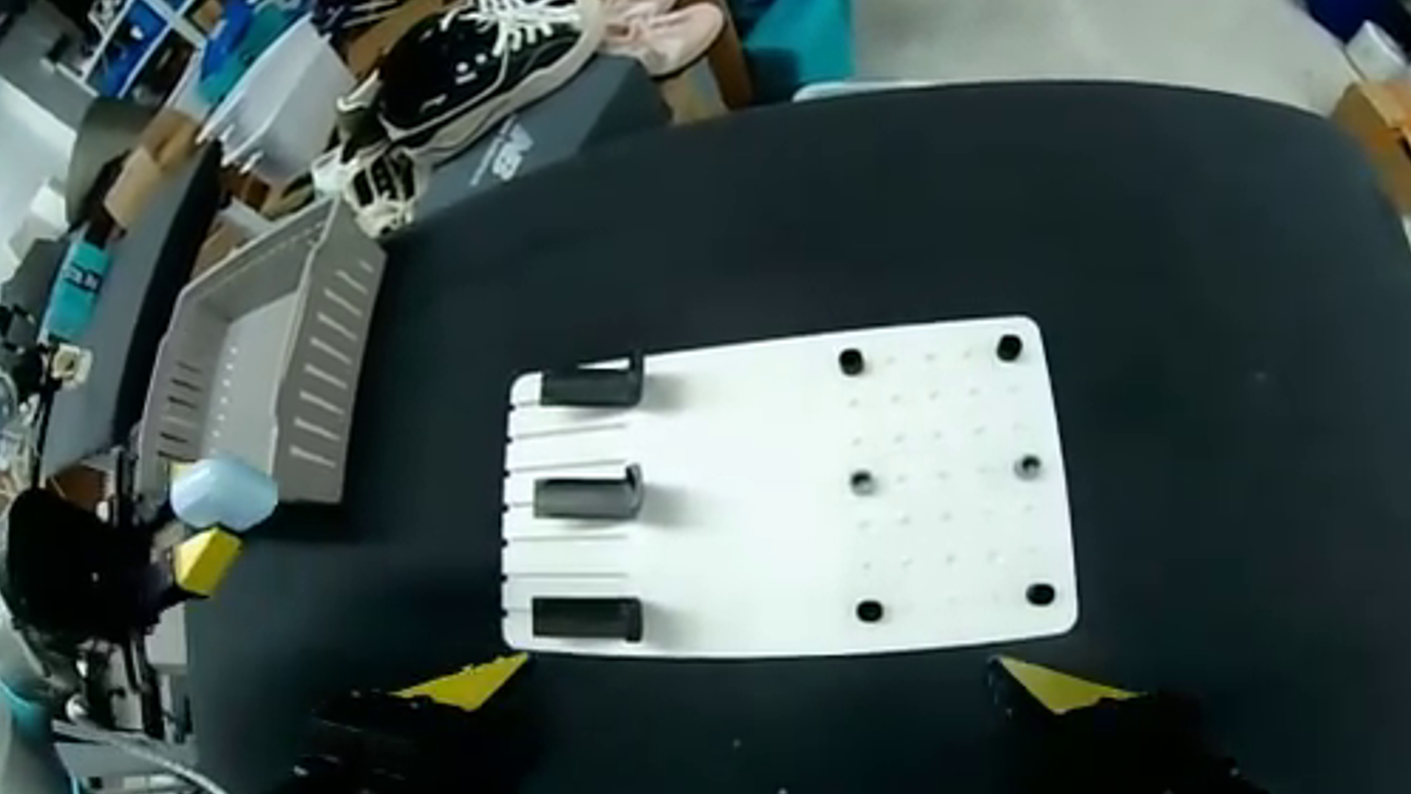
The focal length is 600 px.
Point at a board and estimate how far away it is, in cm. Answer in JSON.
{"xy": [925, 557], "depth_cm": 26.8}
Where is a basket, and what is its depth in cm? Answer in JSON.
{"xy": [259, 344], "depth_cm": 44.4}
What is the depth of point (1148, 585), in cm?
24.6
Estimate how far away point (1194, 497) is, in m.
0.25
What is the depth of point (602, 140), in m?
0.59
